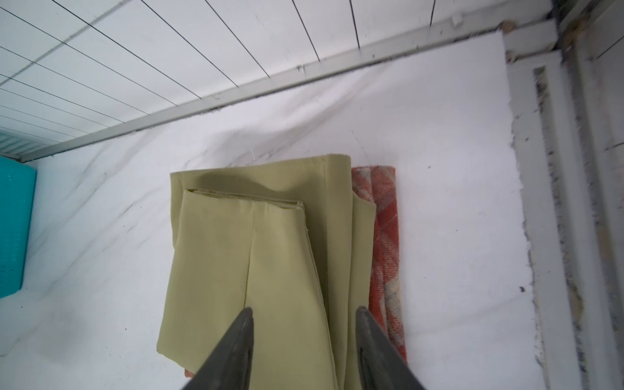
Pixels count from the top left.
(1) Tell me if the tool tip is pointed at the folded plain olive-khaki cloth skirt at x=252, y=252 with no more than 1.6 inches of miss.
Solution: No
